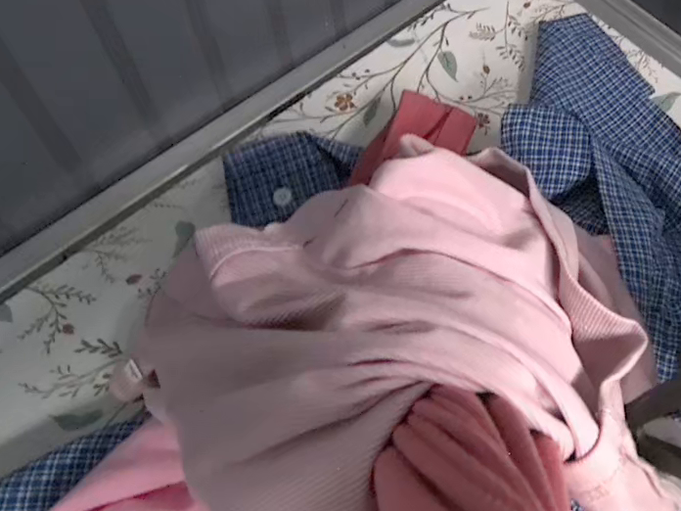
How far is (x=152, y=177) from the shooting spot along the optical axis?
0.533m

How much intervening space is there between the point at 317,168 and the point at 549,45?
214mm

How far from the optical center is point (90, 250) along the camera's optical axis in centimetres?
50.5

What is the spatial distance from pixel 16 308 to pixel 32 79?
5.20 inches

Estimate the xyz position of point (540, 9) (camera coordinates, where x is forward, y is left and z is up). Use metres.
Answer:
(0.570, -0.180, 0.211)

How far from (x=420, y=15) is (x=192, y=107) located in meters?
0.199

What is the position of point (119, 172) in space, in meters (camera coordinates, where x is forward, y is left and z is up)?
(0.551, 0.148, 0.058)

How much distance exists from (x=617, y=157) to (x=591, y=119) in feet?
0.247

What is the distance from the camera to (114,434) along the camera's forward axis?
417mm

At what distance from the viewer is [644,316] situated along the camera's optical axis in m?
0.359

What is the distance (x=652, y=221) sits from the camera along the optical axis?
1.295 ft

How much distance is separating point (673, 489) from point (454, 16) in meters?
0.437

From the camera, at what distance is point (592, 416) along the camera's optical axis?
0.247 metres

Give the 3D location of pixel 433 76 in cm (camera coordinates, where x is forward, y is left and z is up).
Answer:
(54.8, -7.9, 13.9)

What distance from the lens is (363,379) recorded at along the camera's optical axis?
234 mm

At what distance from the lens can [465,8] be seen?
58.0 cm

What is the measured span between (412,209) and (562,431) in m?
0.106

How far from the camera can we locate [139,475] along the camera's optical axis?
366 mm
